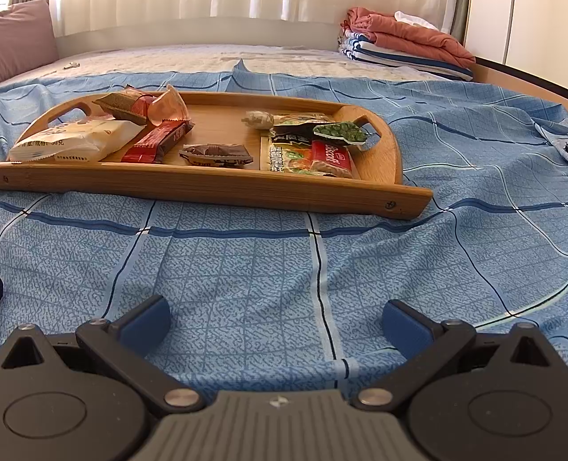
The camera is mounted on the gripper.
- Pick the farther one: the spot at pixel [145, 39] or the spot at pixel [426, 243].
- the spot at pixel [145, 39]
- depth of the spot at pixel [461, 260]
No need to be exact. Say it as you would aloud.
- nineteen centimetres
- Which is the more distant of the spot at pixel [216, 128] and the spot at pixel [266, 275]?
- the spot at pixel [216, 128]
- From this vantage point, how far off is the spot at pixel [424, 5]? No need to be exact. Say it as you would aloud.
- one hundred thirty-five centimetres
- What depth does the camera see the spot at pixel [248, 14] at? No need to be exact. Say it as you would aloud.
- one hundred thirty-five centimetres
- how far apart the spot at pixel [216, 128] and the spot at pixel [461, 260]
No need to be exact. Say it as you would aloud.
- twenty-seven centimetres
